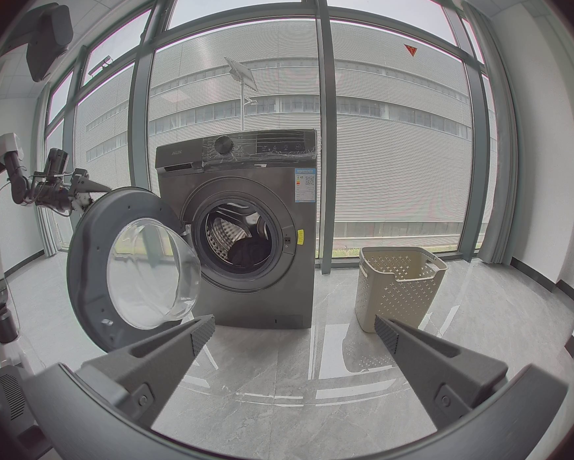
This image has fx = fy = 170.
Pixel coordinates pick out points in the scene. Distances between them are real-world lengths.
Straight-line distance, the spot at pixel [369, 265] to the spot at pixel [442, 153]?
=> Approximately 1232 mm.
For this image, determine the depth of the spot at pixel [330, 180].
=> Approximately 998 mm.
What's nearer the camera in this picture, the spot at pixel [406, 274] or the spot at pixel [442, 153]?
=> The spot at pixel [406, 274].
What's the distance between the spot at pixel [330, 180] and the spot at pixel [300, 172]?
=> Approximately 546 mm.
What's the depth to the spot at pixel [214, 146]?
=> Approximately 494 mm.
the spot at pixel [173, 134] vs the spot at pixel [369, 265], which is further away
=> The spot at pixel [173, 134].
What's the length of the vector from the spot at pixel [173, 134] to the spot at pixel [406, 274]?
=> Approximately 1818 mm.
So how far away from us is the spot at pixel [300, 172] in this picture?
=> Approximately 515 mm.
